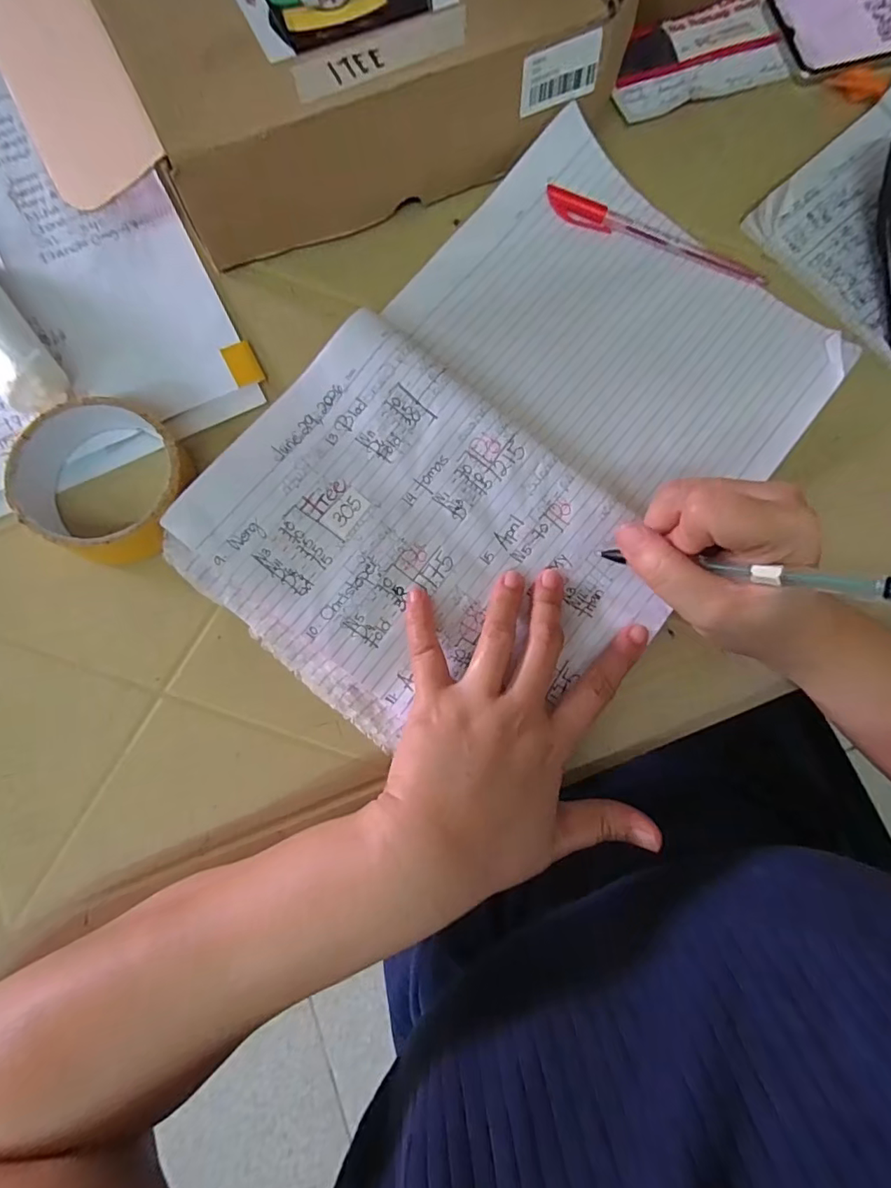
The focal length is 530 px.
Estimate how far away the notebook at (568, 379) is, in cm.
31.6
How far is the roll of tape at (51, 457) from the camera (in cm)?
29.2
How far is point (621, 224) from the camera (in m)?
0.34
